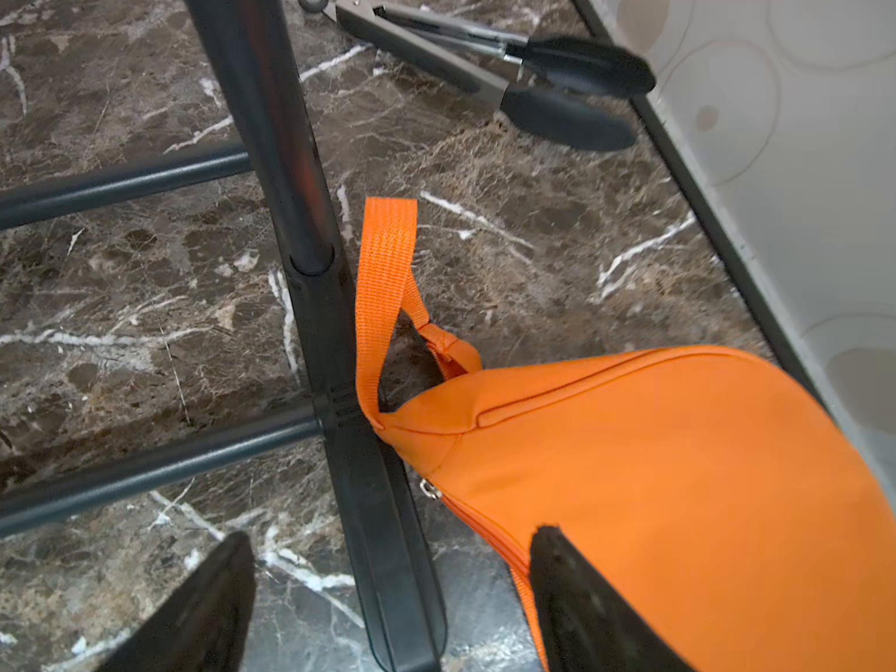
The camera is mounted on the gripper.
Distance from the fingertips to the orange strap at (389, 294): 0.11 m.
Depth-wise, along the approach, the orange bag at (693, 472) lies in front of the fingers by 0.08 m.
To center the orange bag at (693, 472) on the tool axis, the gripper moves 0.14 m right and 0.05 m down.
